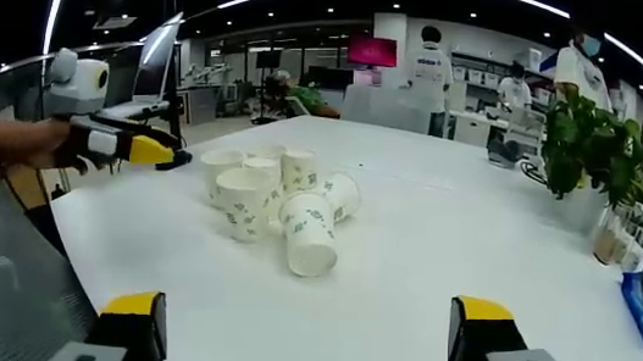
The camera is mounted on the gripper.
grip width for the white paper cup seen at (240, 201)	5.1 centimetres
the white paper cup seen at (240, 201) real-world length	10.0 centimetres
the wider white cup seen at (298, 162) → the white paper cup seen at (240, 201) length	13.6 centimetres
